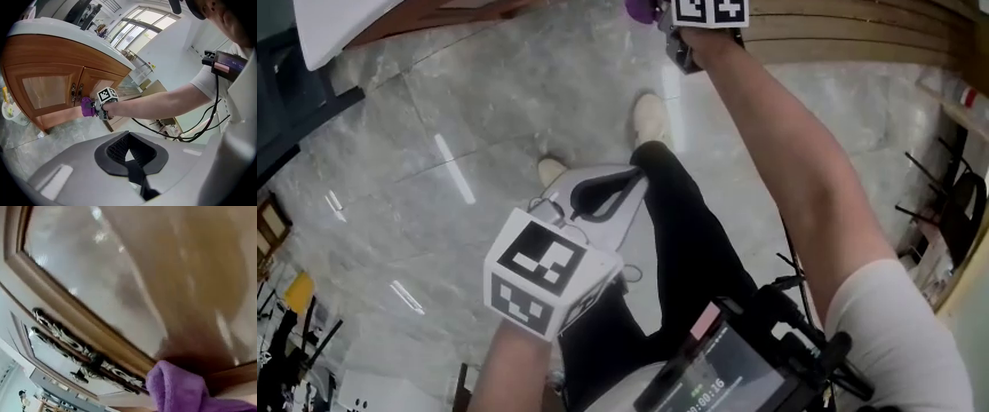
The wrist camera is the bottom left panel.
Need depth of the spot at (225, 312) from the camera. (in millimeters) Depth: 60 millimeters.
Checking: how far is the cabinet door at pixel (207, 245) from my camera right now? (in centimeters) Depth: 5 centimeters.
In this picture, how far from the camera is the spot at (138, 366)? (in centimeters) 11 centimeters.
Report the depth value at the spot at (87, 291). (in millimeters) Somewhere near 88 millimeters.
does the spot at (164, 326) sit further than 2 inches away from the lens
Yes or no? yes
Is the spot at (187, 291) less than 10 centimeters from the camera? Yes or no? yes
